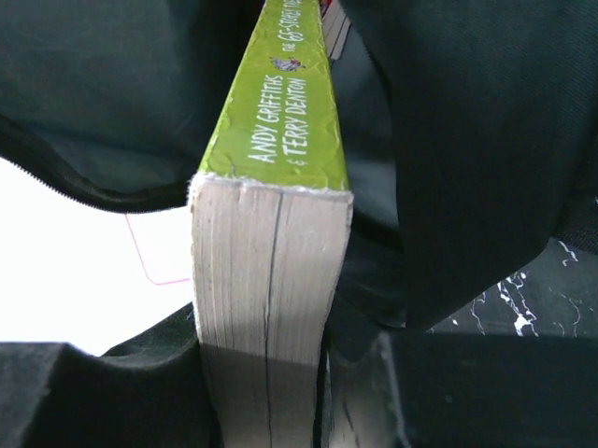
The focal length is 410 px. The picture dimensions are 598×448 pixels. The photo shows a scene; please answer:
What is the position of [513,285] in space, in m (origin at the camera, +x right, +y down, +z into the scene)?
(0.162, 0.046, 0.304)

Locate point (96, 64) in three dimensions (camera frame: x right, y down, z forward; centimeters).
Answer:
(-11.9, -9.4, 23.7)

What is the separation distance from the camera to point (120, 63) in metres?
0.244

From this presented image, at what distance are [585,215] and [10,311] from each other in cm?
85.6

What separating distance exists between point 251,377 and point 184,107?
0.787ft

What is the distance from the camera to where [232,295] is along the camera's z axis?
0.068m

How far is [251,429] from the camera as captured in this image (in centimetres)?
8.8

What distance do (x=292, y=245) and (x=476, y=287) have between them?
0.698 ft

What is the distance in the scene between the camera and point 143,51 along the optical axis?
0.247 metres

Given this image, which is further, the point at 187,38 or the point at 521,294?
the point at 521,294

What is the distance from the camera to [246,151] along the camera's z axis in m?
0.067

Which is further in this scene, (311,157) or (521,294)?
(521,294)

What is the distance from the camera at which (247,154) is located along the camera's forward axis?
0.067 metres

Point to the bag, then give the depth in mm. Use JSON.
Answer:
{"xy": [478, 121], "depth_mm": 210}

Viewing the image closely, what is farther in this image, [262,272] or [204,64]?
[204,64]

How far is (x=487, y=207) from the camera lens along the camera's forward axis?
0.228 meters

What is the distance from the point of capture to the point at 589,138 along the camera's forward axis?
22.8 cm

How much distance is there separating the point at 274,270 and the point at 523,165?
0.203 metres
